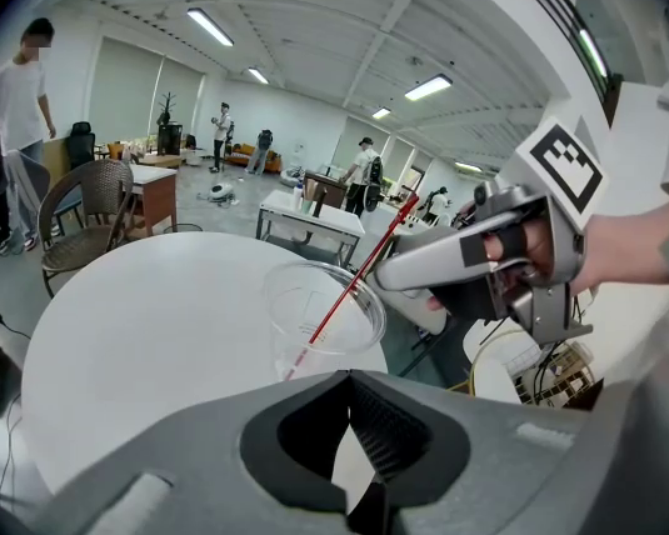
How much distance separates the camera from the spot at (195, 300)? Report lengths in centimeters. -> 25.4cm
